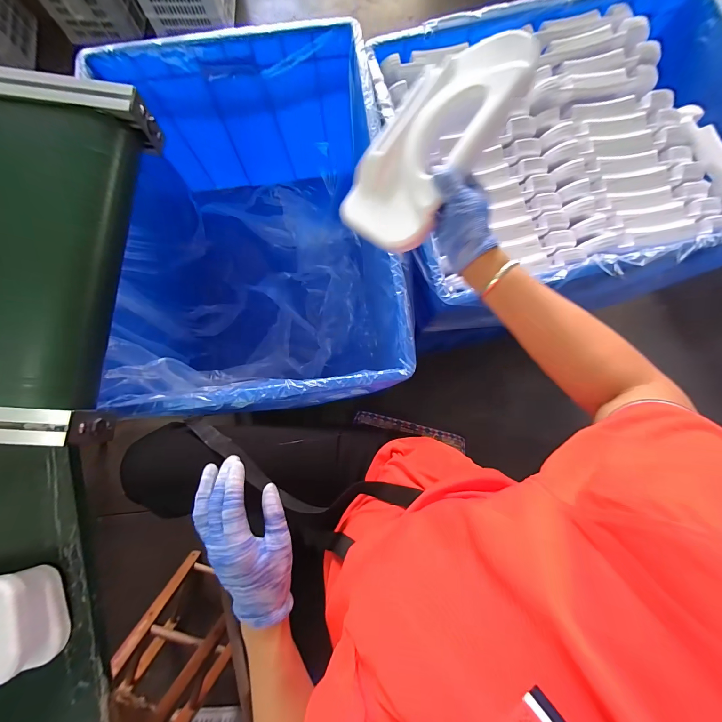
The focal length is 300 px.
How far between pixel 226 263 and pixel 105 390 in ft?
1.909

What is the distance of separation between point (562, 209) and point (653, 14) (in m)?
0.493

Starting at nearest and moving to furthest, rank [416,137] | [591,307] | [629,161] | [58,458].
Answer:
[416,137], [58,458], [591,307], [629,161]

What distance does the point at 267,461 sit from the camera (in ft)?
1.537

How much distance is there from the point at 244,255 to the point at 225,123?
341mm

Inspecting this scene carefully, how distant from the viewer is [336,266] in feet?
2.802

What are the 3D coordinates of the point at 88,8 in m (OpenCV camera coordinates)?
(-1.224, -1.586, 1.367)

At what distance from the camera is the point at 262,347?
2.826ft

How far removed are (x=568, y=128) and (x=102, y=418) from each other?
0.931 metres

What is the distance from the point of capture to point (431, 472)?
1.307 ft

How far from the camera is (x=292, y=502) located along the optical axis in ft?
1.321

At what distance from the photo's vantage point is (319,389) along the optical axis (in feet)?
1.550

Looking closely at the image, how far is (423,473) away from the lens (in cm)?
39.8

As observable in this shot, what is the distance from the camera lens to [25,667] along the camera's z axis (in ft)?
1.240

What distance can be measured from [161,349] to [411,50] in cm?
79.6

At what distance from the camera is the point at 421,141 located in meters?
0.370

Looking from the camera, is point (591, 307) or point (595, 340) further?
point (591, 307)

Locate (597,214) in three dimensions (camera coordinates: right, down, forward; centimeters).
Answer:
(44.1, -27.3, 56.7)

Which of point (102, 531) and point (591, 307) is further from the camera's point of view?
point (102, 531)

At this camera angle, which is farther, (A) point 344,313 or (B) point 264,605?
(A) point 344,313

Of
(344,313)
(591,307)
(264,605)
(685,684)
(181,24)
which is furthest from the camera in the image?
(181,24)

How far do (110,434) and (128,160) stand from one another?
0.400m

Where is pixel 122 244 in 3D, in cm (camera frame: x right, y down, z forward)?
(-35.4, -17.3, 45.0)
